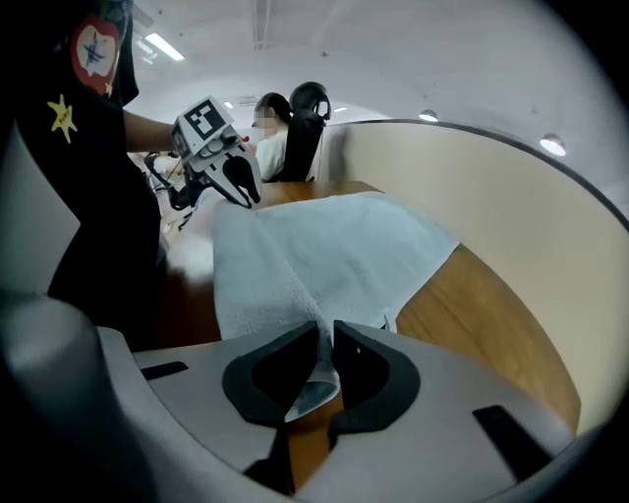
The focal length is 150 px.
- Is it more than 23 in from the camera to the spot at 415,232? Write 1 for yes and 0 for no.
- 0
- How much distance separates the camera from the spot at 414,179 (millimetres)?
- Roughly 380 mm.
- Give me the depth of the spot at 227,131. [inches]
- Its depth is about 7.1 in.
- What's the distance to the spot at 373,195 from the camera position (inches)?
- That's 17.5 in.
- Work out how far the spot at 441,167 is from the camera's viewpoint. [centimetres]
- It's 29.0 cm away.
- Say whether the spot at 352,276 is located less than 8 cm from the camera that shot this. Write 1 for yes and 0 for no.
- 0
